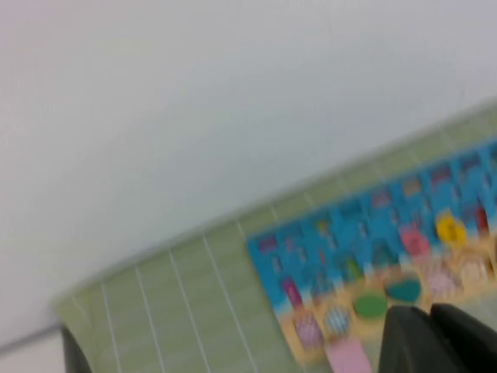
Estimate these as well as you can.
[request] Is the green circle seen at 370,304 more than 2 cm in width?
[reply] Yep.
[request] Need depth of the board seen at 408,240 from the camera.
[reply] 57.7 cm.
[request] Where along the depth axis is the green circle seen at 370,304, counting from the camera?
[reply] 54.5 cm.
